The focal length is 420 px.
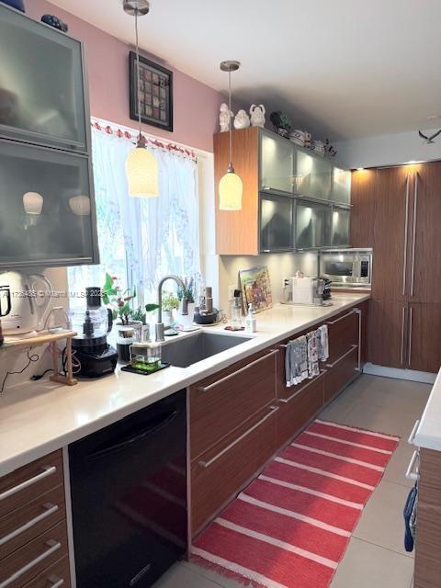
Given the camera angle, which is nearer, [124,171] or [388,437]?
[124,171]

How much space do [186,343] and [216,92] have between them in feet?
5.70

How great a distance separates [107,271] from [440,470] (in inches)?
72.9

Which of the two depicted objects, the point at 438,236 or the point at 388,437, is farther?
the point at 438,236

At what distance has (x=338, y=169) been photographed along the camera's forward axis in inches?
162

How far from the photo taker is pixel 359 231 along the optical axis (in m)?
4.43

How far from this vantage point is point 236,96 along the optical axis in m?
3.05

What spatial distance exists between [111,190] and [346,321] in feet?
7.91

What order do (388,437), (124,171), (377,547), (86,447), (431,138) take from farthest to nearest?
(431,138) → (388,437) → (124,171) → (377,547) → (86,447)

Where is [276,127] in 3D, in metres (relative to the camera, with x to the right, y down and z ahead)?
(0.42, -1.26, 3.20)

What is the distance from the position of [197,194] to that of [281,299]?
1393 millimetres

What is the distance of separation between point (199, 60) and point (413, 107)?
189 cm

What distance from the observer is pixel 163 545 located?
172cm

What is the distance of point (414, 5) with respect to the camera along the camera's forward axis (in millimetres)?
1892

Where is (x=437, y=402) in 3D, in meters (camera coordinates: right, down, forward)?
(0.73, 0.37, 1.42)

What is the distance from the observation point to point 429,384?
419 cm

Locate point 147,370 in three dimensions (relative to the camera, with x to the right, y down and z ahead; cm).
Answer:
(-32, 34, 186)

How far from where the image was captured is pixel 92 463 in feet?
4.50

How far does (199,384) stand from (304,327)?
122 centimetres

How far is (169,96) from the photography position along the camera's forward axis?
98.7 inches

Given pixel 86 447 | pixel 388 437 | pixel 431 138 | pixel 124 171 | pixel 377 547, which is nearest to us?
pixel 86 447

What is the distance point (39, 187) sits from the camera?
153cm
